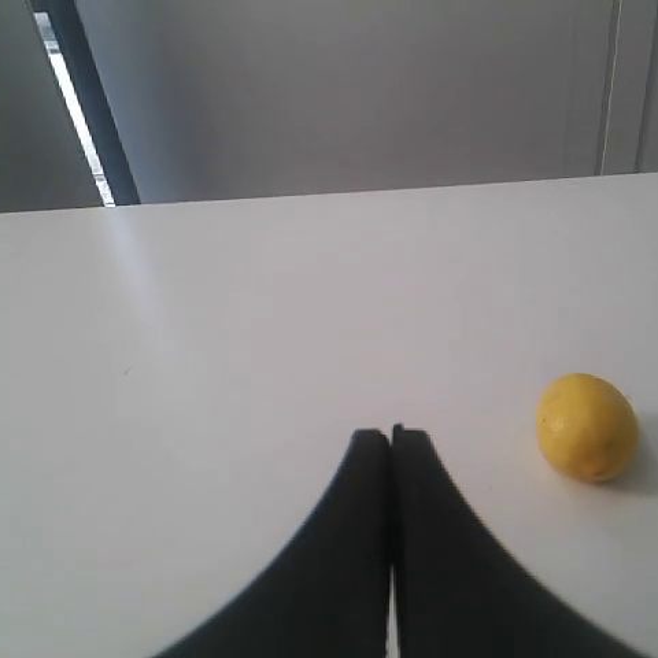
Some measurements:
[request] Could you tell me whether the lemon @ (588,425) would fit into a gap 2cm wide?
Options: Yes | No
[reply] No
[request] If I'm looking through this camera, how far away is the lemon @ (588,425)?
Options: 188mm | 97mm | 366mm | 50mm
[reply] 366mm
